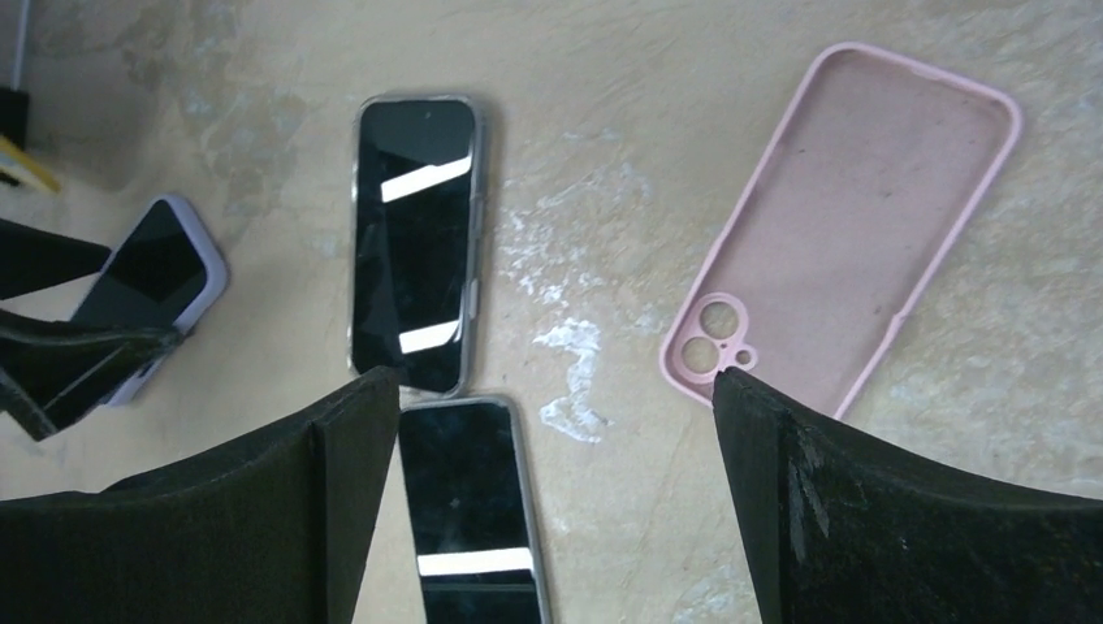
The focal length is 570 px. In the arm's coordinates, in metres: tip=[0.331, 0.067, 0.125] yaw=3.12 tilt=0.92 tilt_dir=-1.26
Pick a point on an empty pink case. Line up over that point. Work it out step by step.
Empty pink case: at (846, 226)
Going straight down, the gripper lands at: (657, 344)
Error right in the picture ≈ 0.076 m
Error up in the picture ≈ 0.050 m
Picture right, in the arm's axes = (cos(yaw), sin(yaw)) = (cos(3.12), sin(3.12)) = (-1.000, 0.022)
Picture up, in the arm's axes = (-sin(yaw), cos(yaw)) = (-0.022, -1.000)
Move = error right × picture right + error up × picture up = 0.076 × (-1.000, 0.022) + 0.050 × (-0.022, -1.000) = (-0.077, -0.048) m
Goal = tip + move = (0.331, 0.067) + (-0.077, -0.048) = (0.254, 0.019) m
Length of the move = √((-0.077)² + (-0.048)²) = 0.091 m
Already lined up (within 0.02 m)? 0.091 ≥ 0.02, so no
